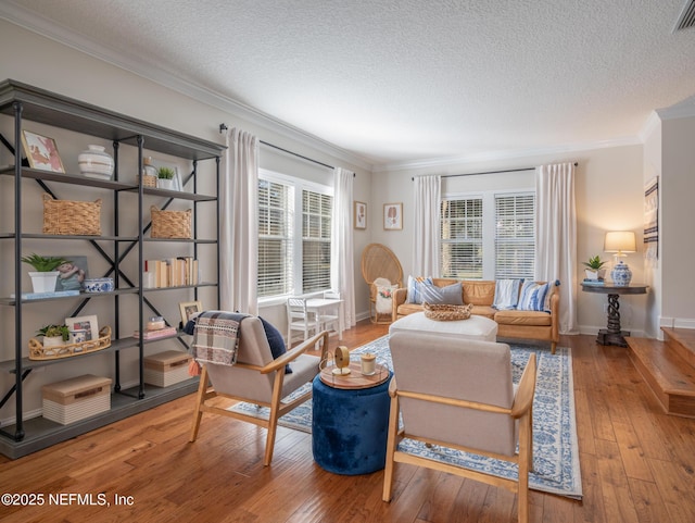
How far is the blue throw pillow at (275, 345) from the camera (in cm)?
253.7
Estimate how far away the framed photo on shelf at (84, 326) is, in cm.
287.1
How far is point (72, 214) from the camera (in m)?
2.72
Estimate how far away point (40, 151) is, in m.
2.63
